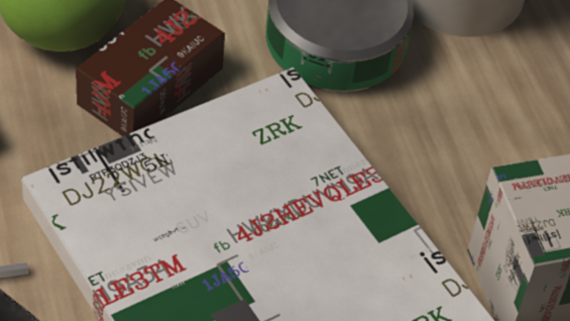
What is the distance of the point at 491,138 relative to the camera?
905 mm

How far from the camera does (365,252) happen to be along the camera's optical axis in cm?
82.4

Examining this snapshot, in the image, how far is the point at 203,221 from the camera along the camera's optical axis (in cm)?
82.9

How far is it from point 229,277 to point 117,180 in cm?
8.5

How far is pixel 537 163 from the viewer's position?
0.798 m

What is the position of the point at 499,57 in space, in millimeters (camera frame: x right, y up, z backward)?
(129, 62, -946)

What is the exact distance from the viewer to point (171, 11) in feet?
2.962

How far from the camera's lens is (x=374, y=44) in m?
0.895

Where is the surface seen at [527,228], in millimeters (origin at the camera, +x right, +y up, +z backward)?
(119, -33, -772)

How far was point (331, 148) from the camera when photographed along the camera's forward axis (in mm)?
866

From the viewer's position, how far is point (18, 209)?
84.7cm

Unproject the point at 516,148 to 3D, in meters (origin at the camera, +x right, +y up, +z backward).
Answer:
(0.132, 0.007, -0.901)

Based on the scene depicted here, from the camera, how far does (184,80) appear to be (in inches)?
34.95
